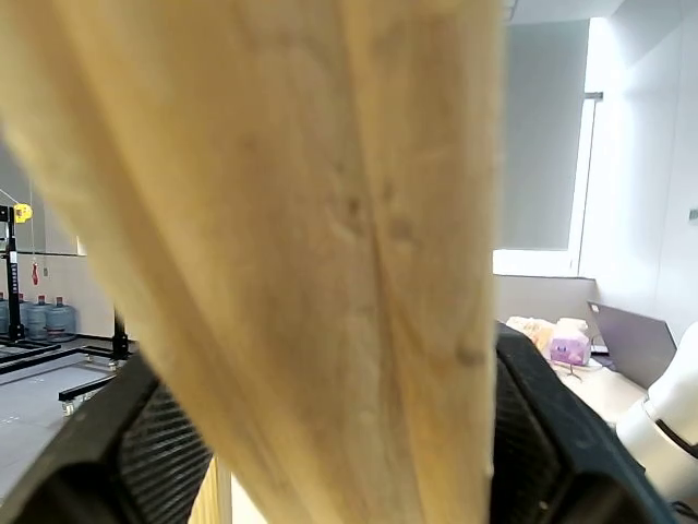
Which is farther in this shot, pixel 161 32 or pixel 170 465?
pixel 170 465

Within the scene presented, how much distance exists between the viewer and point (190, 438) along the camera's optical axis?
75 mm

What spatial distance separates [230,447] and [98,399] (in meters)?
0.027

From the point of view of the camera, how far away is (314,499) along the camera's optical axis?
0.070 meters

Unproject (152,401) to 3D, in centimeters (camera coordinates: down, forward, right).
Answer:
(2.3, 6.6, -3.9)

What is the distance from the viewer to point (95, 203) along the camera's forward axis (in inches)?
2.18

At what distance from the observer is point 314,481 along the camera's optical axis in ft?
0.223

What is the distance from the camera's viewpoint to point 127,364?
7.0cm

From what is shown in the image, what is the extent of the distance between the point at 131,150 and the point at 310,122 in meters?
0.029

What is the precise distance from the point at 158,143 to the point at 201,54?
0.58 inches

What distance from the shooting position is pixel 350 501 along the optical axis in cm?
6.9

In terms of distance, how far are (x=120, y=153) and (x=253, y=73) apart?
0.082 feet

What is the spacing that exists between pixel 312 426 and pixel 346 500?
19 mm

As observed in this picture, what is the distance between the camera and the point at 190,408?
6.4 centimetres

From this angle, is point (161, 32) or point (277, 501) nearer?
point (161, 32)

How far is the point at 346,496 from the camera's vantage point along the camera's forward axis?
68 mm

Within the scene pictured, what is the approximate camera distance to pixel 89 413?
64 millimetres

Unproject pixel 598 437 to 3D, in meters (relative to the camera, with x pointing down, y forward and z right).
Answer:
(0.027, 0.060, 0.045)

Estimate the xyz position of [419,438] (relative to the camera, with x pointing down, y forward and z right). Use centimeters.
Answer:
(2.9, 6.4, 1.4)

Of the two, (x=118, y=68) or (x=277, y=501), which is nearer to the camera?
(x=118, y=68)

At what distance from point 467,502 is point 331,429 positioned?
0.031m
